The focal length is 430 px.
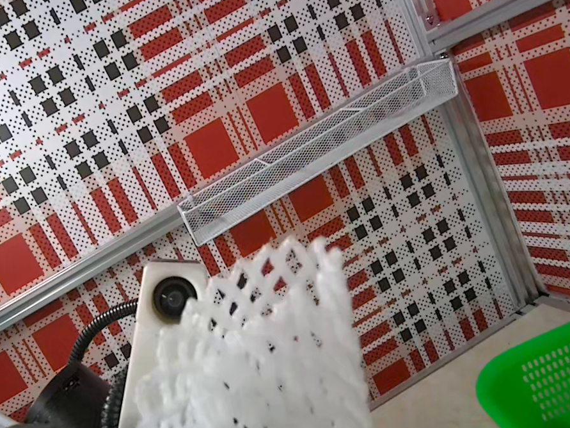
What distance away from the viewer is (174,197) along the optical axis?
69.0 cm

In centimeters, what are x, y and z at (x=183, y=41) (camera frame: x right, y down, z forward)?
(-16.5, -25.3, 68.1)

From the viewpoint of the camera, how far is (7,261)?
614mm

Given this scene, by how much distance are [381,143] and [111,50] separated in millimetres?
473

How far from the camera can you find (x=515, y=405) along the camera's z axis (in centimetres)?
56.4

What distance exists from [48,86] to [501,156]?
74.3cm

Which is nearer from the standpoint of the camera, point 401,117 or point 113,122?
point 113,122

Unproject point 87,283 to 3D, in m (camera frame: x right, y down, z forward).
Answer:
(-0.322, 0.105, 0.653)

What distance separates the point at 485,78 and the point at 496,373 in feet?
1.387

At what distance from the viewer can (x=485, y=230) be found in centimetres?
87.0

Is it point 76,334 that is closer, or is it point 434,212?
point 76,334

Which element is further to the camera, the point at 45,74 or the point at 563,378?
the point at 45,74

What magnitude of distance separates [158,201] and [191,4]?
0.964 feet

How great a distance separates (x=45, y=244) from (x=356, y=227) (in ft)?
1.735

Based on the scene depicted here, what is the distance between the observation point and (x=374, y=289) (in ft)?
2.663

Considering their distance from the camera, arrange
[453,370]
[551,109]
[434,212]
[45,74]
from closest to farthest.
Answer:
[45,74], [551,109], [453,370], [434,212]

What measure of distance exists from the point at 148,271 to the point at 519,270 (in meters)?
0.832

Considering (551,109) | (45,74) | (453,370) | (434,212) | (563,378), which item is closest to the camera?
(563,378)

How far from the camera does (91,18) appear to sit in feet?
2.086

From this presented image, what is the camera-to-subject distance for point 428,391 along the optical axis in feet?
2.373

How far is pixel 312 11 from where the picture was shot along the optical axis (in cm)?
74.6

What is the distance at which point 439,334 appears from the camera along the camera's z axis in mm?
856

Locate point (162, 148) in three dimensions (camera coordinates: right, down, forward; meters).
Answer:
(-0.200, -0.098, 0.680)
